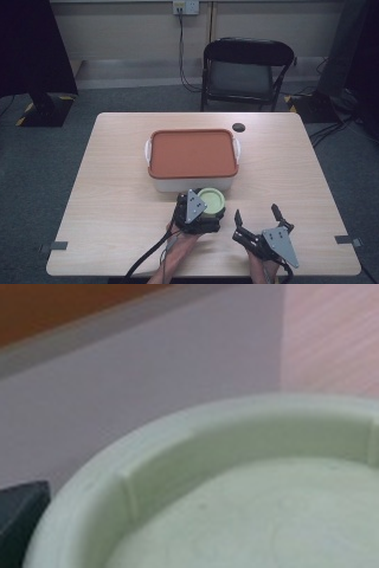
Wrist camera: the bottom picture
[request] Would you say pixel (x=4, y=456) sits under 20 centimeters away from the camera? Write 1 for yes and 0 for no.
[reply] 1
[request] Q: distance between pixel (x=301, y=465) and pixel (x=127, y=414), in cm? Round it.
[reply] 6 centimeters
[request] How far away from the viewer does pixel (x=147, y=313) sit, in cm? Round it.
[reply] 14 centimeters
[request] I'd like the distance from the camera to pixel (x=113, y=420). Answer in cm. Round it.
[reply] 14 centimeters
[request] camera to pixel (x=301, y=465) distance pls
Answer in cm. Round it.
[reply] 10 centimeters
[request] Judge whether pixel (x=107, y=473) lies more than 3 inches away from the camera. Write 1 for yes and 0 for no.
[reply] 1
